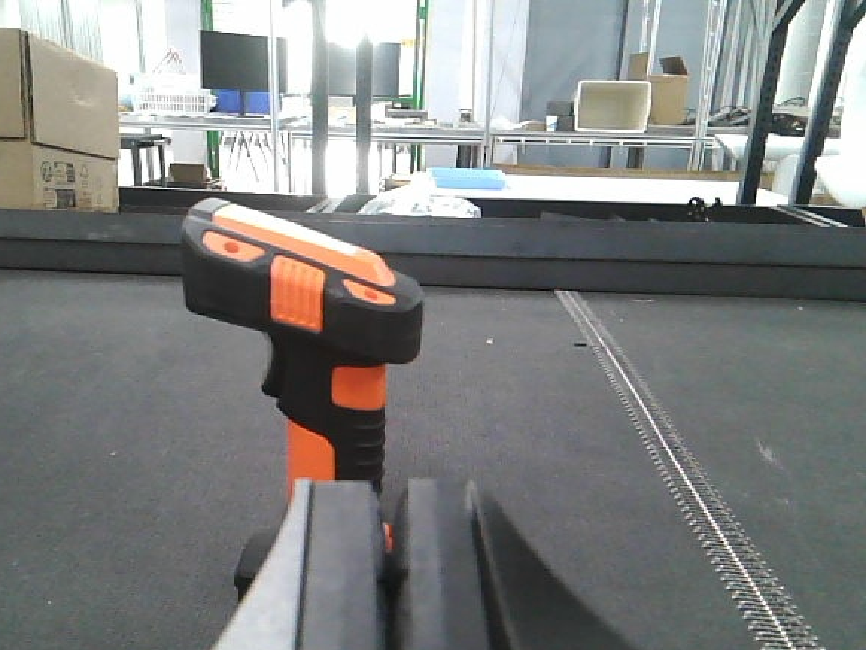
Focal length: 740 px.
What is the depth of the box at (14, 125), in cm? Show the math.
Actual size ≈ 21.6 cm
Edges: (13, 206), (16, 30)
Size in the image = √((16 - 13)² + (206 - 30)²) = 176 px
Depth = focal length × actual size / size in the image = 740 × 21.6 / 176 = 90.8 cm
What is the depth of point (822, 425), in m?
0.569
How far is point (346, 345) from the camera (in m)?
0.305
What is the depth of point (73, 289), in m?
0.883
